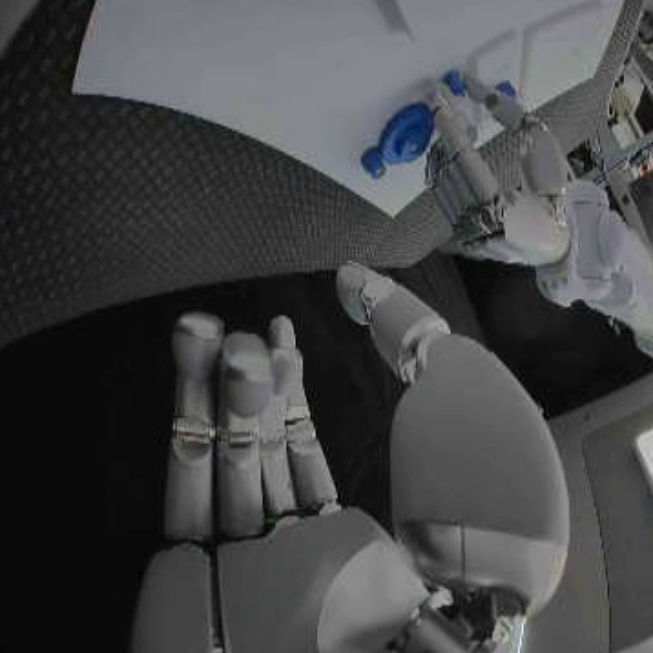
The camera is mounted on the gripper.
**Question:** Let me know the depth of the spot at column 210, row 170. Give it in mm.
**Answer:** About 163 mm.

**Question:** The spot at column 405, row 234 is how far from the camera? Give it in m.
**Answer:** About 0.494 m.

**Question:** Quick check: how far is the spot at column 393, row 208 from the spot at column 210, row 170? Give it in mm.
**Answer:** About 282 mm.

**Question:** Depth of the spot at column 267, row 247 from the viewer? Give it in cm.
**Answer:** About 29.4 cm.

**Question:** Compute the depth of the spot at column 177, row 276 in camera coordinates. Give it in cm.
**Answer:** About 23.5 cm.

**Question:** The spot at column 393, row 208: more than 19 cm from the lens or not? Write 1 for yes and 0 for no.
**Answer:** 1

